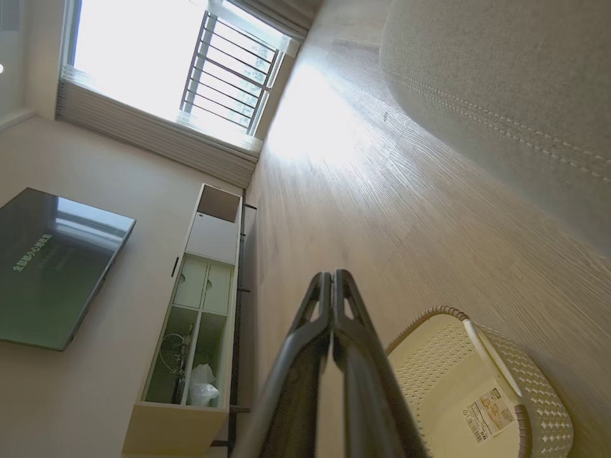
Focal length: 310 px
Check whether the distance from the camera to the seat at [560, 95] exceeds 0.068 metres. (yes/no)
yes
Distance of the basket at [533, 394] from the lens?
The camera is 0.32 metres from the basket at [533, 394].
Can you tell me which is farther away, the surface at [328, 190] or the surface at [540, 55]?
The surface at [328, 190] is more distant.
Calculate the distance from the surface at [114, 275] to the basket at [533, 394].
The distance is about 2.29 metres.
